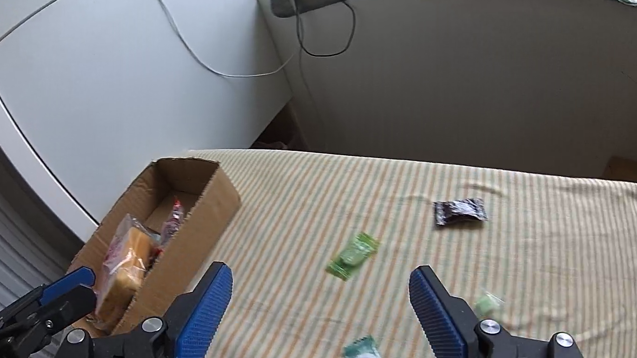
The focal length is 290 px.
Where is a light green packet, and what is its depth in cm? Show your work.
Pixel: (353, 254)
Edge pixels: (333, 275), (371, 237)
Apparent span = sqrt((371 - 333)^2 + (275 - 237)^2) = 54 px
Actual span ≈ 5.2 cm
Depth = focal length * actual span / apparent span = 290 * 5.2 / 54 = 27.9 cm
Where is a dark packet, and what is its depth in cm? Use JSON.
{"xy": [459, 212], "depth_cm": 25.0}
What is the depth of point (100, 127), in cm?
36.0
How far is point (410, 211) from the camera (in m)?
0.280
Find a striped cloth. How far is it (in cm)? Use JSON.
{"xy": [526, 224], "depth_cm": 22.5}
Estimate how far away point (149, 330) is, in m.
0.067
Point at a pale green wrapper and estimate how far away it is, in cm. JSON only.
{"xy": [487, 302], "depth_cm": 18.4}
